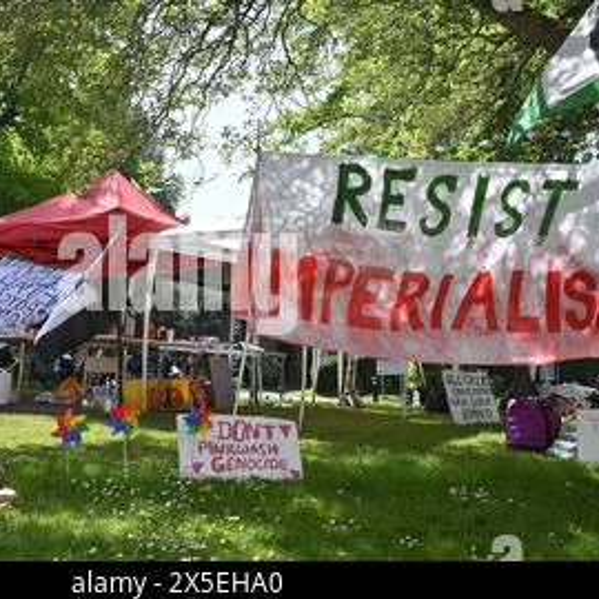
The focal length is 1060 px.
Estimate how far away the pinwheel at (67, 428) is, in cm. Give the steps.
Edge pixels: (69, 408), (69, 448)
Physical size ≈ 25.8 cm
Size in pixels = 448 − 408 = 40 px
Distance from the camera = focal length × physical size / size in pixels = 1060 × 25.8 / 40 = 683.7 cm
